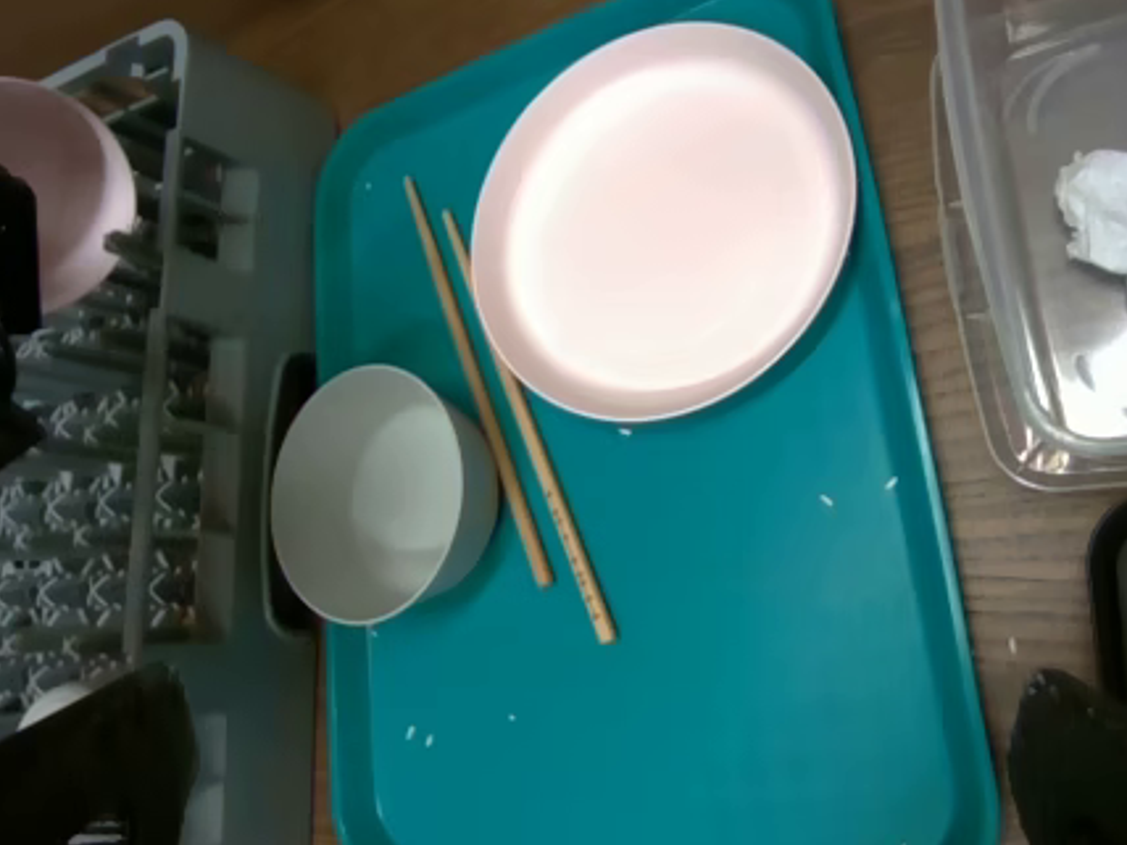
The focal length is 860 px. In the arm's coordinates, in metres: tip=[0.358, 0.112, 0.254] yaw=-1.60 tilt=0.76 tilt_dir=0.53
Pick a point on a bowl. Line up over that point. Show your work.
Bowl: pixel (385, 485)
Where the gripper would land: (908, 611)
Error right in the picture ≈ -0.258 m
Error up in the picture ≈ 0.057 m
Picture right, in the arm's axes = (cos(yaw), sin(yaw)) = (cos(-1.60), sin(-1.60)) = (-0.029, -1.000)
Picture up, in the arm's axes = (-sin(yaw), cos(yaw)) = (1.000, -0.029)
Move = error right × picture right + error up × picture up = -0.258 × (-0.029, -1.000) + 0.057 × (1.000, -0.029) = (0.064, 0.256) m
New position = tip + move = (0.358, 0.112) + (0.064, 0.256) = (0.422, 0.368) m
Length of the move = √(0.064² + 0.256²) = 0.264 m
Lined up before the move (within 0.02 m)? 0.264 ≥ 0.02, so no
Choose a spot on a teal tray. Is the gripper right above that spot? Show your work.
Teal tray: pixel (754, 743)
Where the gripper would land: (908, 611)
Error right in the picture ≈ -0.061 m
Error up in the picture ≈ -0.053 m
Picture right, in the arm's axes = (cos(yaw), sin(yaw)) = (cos(-1.60), sin(-1.60)) = (-0.029, -1.000)
Picture up, in the arm's axes = (-sin(yaw), cos(yaw)) = (1.000, -0.029)
Move = error right × picture right + error up × picture up = -0.061 × (-0.029, -1.000) + (-0.053) × (1.000, -0.029) = (-0.051, 0.063) m
New position = tip + move = (0.358, 0.112) + (-0.051, 0.063) = (0.307, 0.175) m
Length of the move = √((-0.051)² + 0.063²) = 0.081 m
Lined up (within 0.02 m)? 0.081 ≥ 0.02, so no
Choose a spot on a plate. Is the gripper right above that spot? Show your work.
Plate: pixel (667, 206)
Where the gripper would land: (908, 611)
Error right in the picture ≈ -0.095 m
Error up in the picture ≈ 0.181 m
Picture right, in the arm's axes = (cos(yaw), sin(yaw)) = (cos(-1.60), sin(-1.60)) = (-0.029, -1.000)
Picture up, in the arm's axes = (-sin(yaw), cos(yaw)) = (1.000, -0.029)
Move = error right × picture right + error up × picture up = -0.095 × (-0.029, -1.000) + 0.181 × (1.000, -0.029) = (0.184, 0.090) m
New position = tip + move = (0.358, 0.112) + (0.184, 0.090) = (0.542, 0.202) m
Length of the move = √(0.184² + 0.090²) = 0.205 m
Lined up (within 0.02 m)? 0.205 ≥ 0.02, so no
